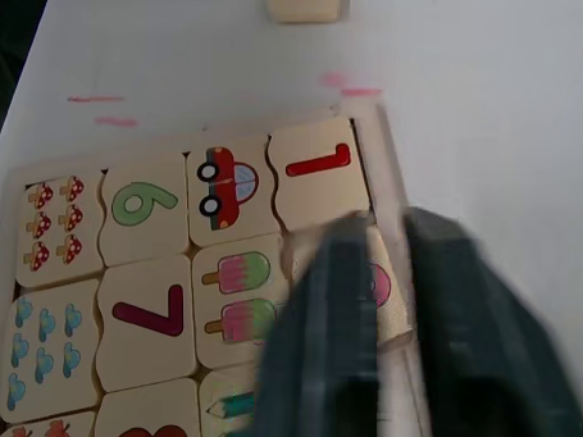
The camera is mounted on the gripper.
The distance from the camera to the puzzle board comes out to 140mm.
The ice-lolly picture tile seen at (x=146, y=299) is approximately 27mm in width.
